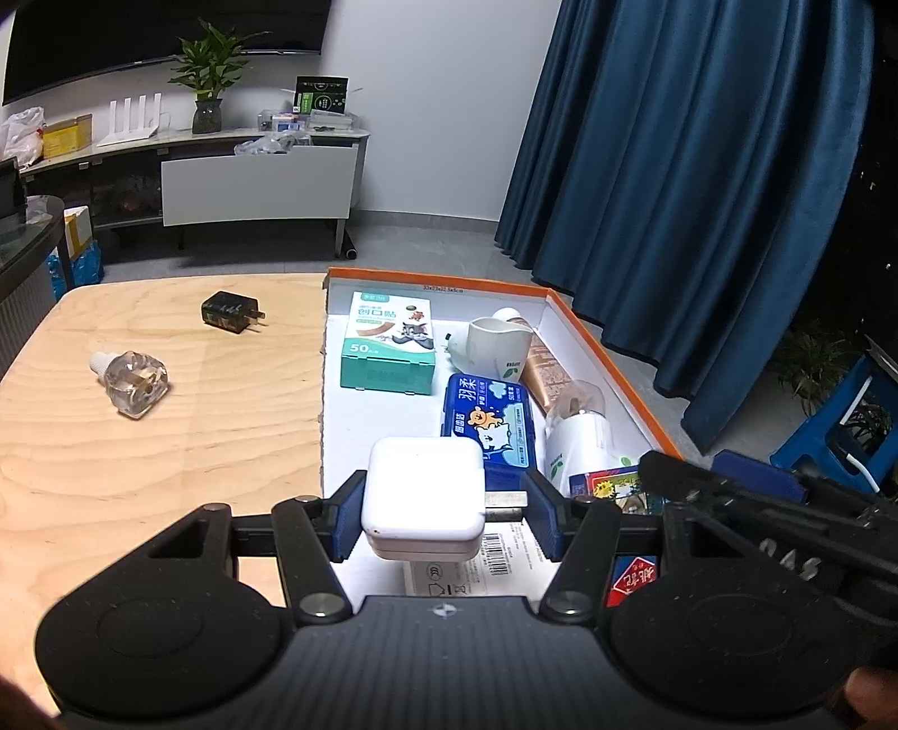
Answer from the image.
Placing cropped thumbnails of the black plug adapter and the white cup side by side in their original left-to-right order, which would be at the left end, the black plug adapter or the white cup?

the black plug adapter

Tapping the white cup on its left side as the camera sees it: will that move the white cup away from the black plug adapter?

yes

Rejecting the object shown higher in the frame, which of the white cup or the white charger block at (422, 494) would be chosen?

the white charger block

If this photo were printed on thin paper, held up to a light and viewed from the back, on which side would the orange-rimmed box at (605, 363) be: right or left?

left

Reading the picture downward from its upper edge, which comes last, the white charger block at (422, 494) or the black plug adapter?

the white charger block

